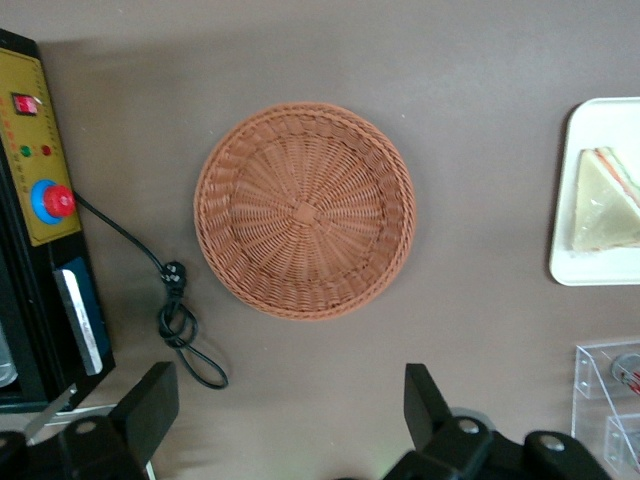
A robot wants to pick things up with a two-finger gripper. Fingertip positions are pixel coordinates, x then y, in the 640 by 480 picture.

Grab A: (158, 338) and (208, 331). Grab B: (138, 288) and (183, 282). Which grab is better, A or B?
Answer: A

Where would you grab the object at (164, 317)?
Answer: [[154, 307], [204, 337]]

